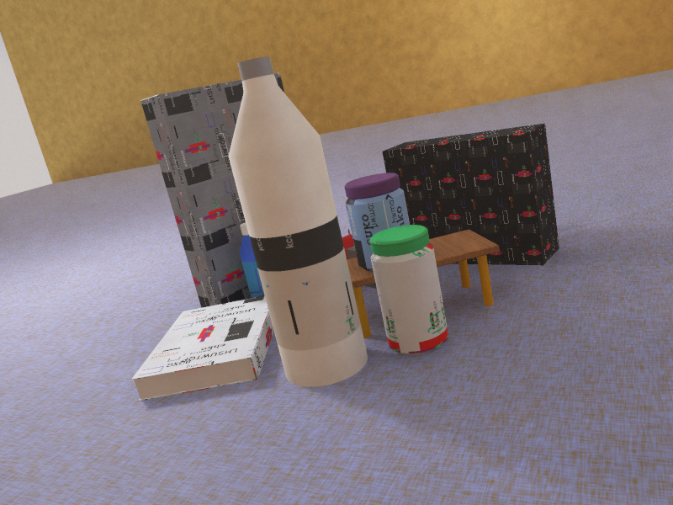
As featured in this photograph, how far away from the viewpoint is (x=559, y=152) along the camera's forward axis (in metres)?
1.486

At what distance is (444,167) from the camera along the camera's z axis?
2.582 ft

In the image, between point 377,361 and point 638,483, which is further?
point 377,361

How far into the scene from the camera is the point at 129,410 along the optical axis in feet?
1.984

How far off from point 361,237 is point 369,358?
13.0 centimetres

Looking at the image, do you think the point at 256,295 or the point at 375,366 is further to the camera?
the point at 256,295

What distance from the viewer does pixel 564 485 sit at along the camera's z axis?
1.221 feet

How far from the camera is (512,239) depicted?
76.3 cm

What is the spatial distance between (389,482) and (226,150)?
548mm

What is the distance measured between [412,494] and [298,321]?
8.06 inches

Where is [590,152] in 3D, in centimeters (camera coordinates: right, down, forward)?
(61.4, -24.1, 139.7)

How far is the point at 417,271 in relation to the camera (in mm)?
556

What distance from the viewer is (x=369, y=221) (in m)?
0.620

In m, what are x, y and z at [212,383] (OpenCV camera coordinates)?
(-0.132, 0.139, 0.614)

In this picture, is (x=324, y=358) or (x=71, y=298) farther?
(x=71, y=298)

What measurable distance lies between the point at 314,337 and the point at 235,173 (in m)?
0.170

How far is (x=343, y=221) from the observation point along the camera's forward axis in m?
1.247
